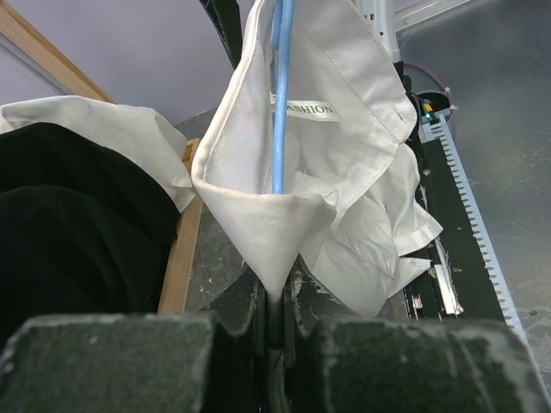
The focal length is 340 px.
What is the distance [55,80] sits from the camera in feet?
2.084

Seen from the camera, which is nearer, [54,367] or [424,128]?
[54,367]

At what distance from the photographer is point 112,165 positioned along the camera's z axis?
468 mm

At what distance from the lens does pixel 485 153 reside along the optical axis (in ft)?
1.721

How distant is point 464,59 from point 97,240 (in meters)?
0.700

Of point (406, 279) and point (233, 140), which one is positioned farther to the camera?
point (406, 279)

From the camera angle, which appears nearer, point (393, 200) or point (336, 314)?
point (336, 314)

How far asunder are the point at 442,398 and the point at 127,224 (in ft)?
1.682

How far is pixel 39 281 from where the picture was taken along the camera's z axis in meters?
0.444

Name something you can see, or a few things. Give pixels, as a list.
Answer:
- hanger (277, 103)

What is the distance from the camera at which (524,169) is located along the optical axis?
48.8cm

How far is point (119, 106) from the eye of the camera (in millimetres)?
491

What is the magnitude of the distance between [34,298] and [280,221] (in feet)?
1.678

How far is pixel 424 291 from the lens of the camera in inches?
18.68

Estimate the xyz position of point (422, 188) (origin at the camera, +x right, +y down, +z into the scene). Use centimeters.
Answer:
(22.9, -2.8, 54.3)

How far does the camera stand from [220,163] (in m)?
0.105

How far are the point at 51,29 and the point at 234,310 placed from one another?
0.979 m

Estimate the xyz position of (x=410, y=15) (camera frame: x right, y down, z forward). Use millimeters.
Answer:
(285, -421, 733)
